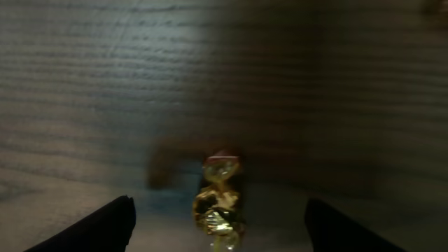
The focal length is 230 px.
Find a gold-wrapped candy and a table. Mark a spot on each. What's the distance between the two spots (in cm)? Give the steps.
Gold-wrapped candy: at (221, 203), depth ≈ 9.5 cm
Table: at (140, 71), depth ≈ 9.1 cm
Gap across the image ≈ 6.3 cm
Depth gap = 9.5 − 9.1 = 0.4 cm
Total distance = √(gap across the image² + depth gap²) = √(6.3² + 0.4²) = 6.3 cm
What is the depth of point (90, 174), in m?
0.11
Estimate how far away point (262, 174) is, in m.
0.10
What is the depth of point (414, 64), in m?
0.09
